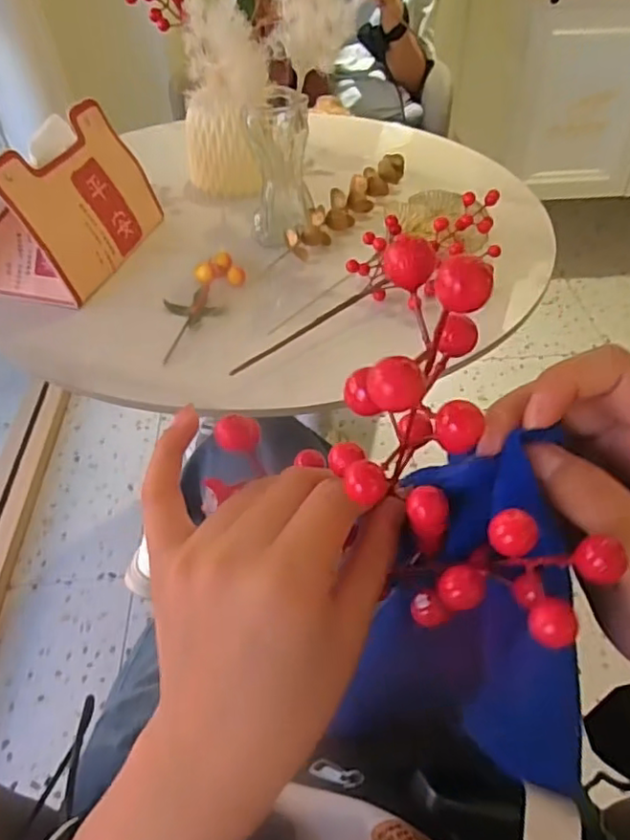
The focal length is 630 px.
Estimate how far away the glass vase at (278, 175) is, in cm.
68.5
